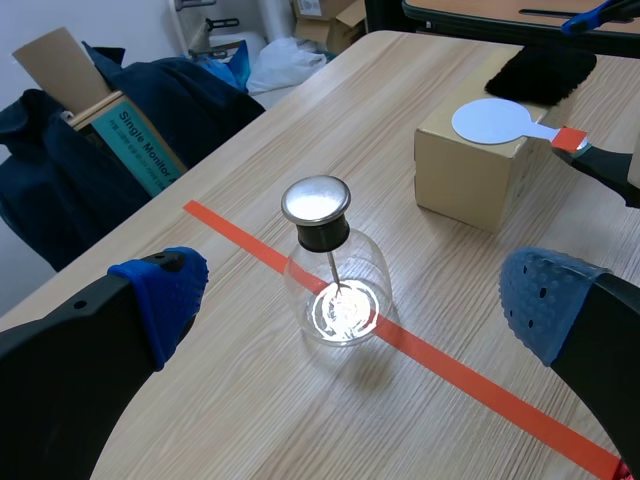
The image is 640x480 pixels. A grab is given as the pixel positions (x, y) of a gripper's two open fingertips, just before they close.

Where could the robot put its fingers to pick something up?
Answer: [[279, 240], [368, 212]]

